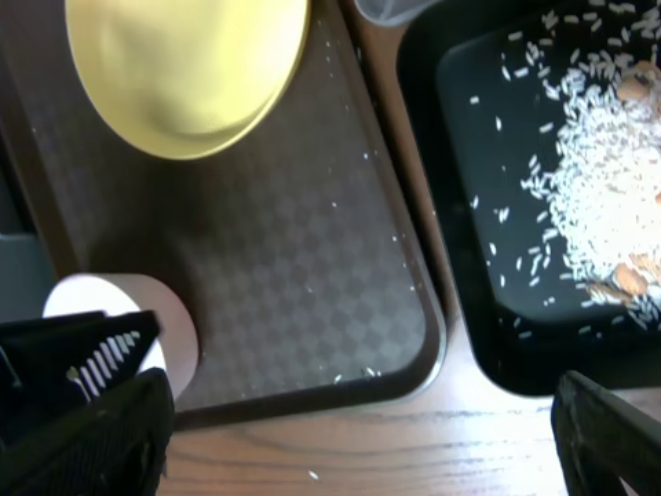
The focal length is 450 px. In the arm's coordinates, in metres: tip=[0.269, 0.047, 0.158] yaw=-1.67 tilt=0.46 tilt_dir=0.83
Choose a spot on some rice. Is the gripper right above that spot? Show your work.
Rice: pixel (636, 193)
Spot straight below the gripper: (462, 273)
Error right in the picture: about 0.077 m
Error up in the picture: about 0.042 m
Picture right, in the arm's axes = (cos(yaw), sin(yaw)) = (cos(-1.67), sin(-1.67)) = (-0.099, -0.995)
Picture up, in the arm's axes = (-sin(yaw), cos(yaw)) = (0.995, -0.099)
Move = error right * picture right + error up * picture up = 0.077 * (-0.099, -0.995) + 0.042 * (0.995, -0.099) = (0.034, -0.081) m
New position = tip + move = (0.269, 0.047) + (0.034, -0.081) = (0.303, -0.034) m
Length of the move = sqrt(0.034^2 + (-0.081)^2) = 0.088 m
Lined up (within 0.02 m)? 0.088 >= 0.02, so no
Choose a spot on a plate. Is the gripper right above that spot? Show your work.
Plate: pixel (189, 69)
Spot straight below the gripper: (462, 273)
Error right in the picture: about -0.186 m
Error up in the picture: about 0.117 m
Picture right, in the arm's axes = (cos(yaw), sin(yaw)) = (cos(-1.67), sin(-1.67)) = (-0.099, -0.995)
Picture up, in the arm's axes = (-sin(yaw), cos(yaw)) = (0.995, -0.099)
Move = error right * picture right + error up * picture up = -0.186 * (-0.099, -0.995) + 0.117 * (0.995, -0.099) = (0.135, 0.173) m
New position = tip + move = (0.269, 0.047) + (0.135, 0.173) = (0.404, 0.220) m
Length of the move = sqrt(0.135^2 + 0.173^2) = 0.219 m
Lined up (within 0.02 m)? 0.219 >= 0.02, so no
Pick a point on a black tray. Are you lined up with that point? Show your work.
Black tray: pixel (473, 303)
Spot straight below the gripper: (462, 273)
Error right in the picture: about 0.006 m
Error up in the picture: about -0.017 m
Picture right, in the arm's axes = (cos(yaw), sin(yaw)) = (cos(-1.67), sin(-1.67)) = (-0.099, -0.995)
Picture up, in the arm's axes = (-sin(yaw), cos(yaw)) = (0.995, -0.099)
Move = error right * picture right + error up * picture up = 0.006 * (-0.099, -0.995) + (-0.017) * (0.995, -0.099) = (-0.018, -0.004) m
New position = tip + move = (0.269, 0.047) + (-0.018, -0.004) = (0.251, 0.043) m
Length of the move = sqrt((-0.018)^2 + (-0.004)^2) = 0.018 m
Lined up (within 0.02 m)? 0.018 < 0.02, so yes
